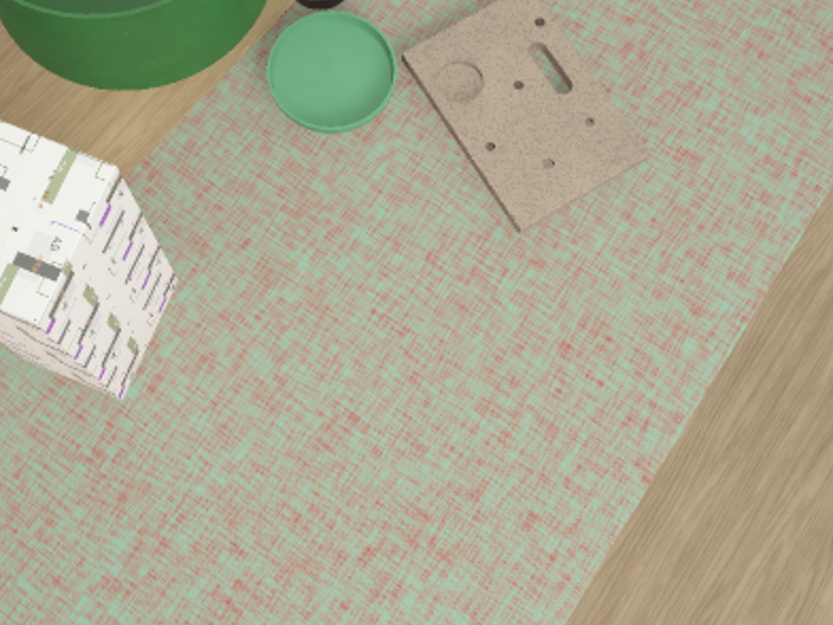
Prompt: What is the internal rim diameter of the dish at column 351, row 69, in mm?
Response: 88

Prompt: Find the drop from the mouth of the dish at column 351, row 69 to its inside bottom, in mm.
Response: 11

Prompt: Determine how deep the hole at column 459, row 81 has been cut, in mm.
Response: 6

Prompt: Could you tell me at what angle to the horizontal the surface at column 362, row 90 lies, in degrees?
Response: 0

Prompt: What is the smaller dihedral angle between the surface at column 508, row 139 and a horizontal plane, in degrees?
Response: 0

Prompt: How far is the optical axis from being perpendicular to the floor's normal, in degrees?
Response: 76

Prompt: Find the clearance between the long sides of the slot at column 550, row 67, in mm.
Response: 14

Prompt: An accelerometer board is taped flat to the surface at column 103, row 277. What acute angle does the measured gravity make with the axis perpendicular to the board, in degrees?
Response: 90

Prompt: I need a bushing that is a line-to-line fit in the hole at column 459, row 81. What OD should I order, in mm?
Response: 33

